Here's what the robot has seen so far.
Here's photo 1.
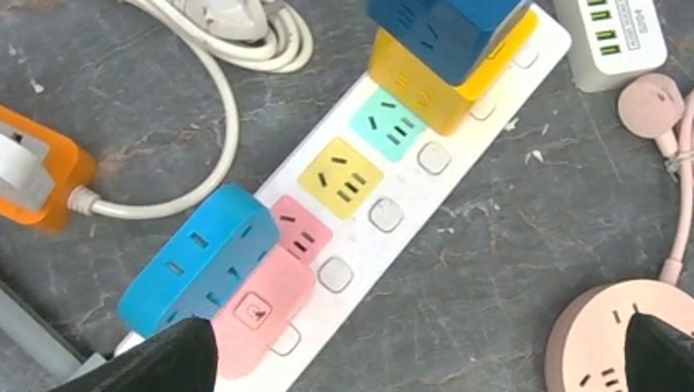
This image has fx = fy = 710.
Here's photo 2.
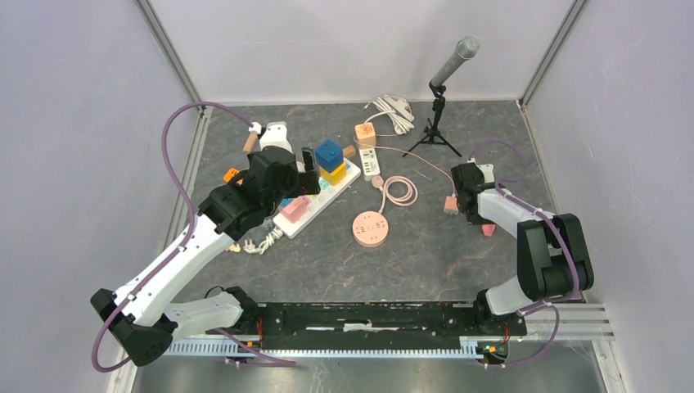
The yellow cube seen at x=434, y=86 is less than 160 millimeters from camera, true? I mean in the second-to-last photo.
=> No
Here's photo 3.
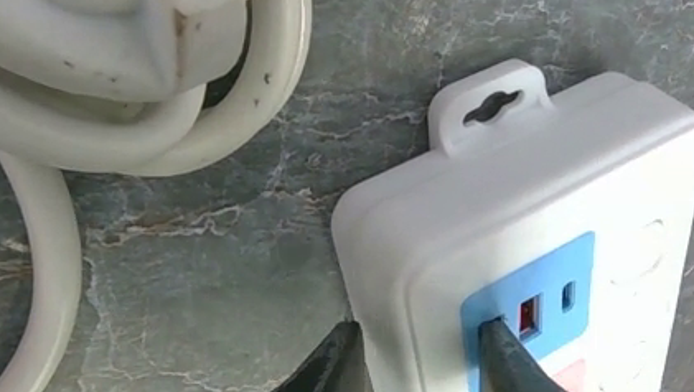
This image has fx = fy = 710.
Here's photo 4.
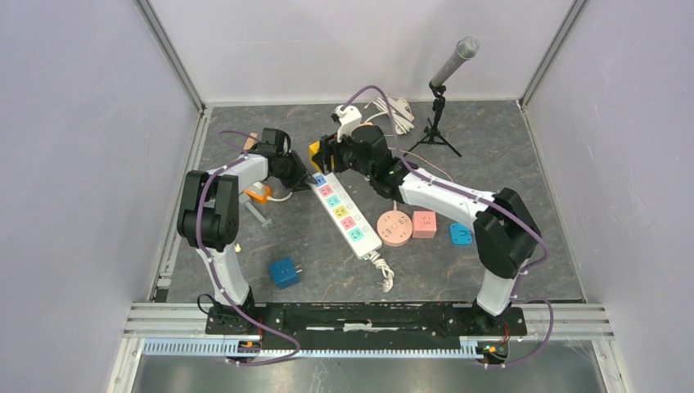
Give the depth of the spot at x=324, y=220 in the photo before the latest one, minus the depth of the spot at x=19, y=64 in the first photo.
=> -269 millimeters
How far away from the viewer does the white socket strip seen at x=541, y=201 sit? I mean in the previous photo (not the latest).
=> 132 millimeters
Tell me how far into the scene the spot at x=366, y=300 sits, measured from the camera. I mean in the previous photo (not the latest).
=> 140 millimeters
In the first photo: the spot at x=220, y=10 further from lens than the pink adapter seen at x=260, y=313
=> Yes
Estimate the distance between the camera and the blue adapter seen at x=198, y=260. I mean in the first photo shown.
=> 255 millimeters
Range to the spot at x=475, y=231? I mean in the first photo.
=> 415 millimeters
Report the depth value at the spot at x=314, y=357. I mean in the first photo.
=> 394 millimeters
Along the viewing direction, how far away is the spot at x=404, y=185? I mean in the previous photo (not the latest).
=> 139 millimeters
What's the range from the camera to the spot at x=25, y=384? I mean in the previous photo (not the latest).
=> 127 millimeters
